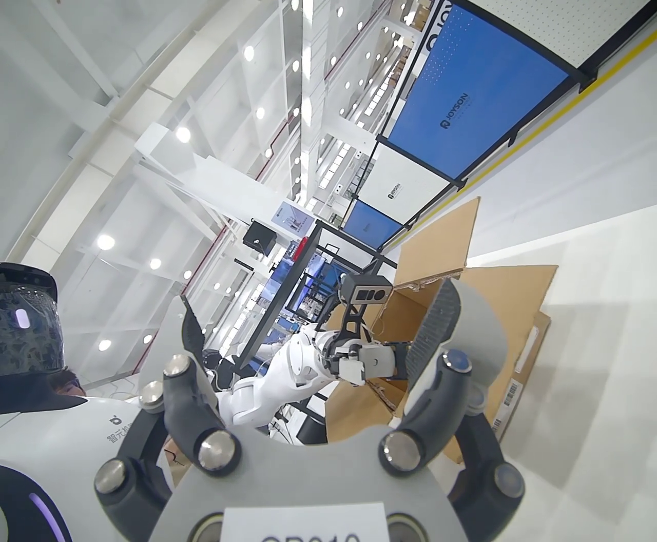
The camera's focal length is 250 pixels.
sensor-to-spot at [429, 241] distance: 19.6 in
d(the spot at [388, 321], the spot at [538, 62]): 90.0 in
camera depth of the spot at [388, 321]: 26.0 in
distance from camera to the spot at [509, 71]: 66.6 in
